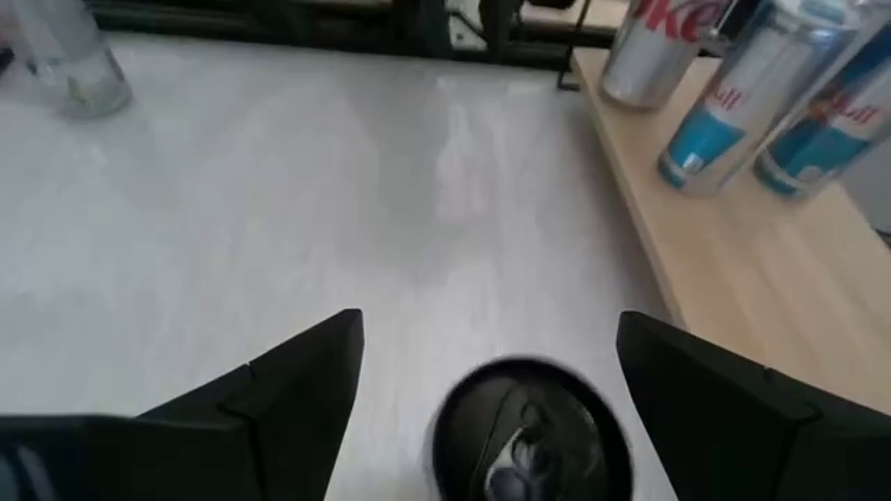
1. My fingers vs the silver can at 657,43: how far apart, left to right? Reply in plain English.
Taken left-right from the claw, the silver can at 657,43 is located 147 mm right.
2. Advance the TCP 150 mm along its approach direction: would it remain short of the silver can at 657,43?
yes
3. left or right of the gripper, the Red Bull can at 799,32? Reply in plain English.
For alignment with the Red Bull can at 799,32, the direction of travel is right.
4. Depth reading at the Red Bull can at 799,32? Reply in plain English.
From the viewpoint of this photo, the Red Bull can at 799,32 is 246 mm away.
